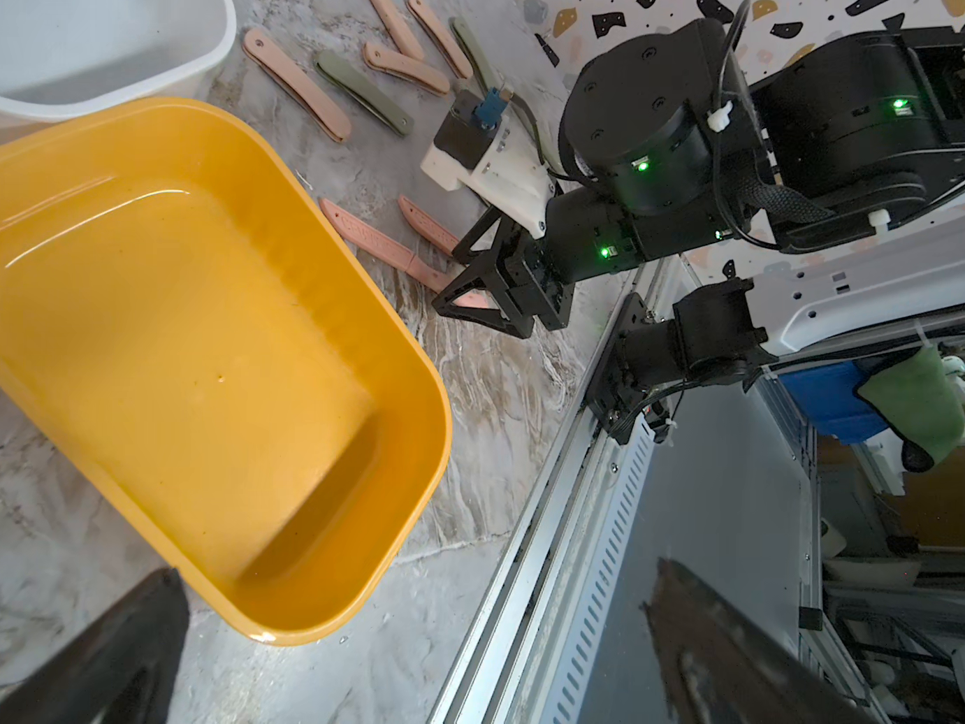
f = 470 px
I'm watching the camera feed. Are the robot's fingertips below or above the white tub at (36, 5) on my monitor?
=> below
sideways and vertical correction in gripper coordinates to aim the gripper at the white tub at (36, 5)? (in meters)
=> 0.217 to the left, 0.118 up
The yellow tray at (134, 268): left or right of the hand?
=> left
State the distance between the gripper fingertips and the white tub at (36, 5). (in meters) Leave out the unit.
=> 0.354
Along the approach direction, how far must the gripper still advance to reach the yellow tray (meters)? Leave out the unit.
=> 0.183
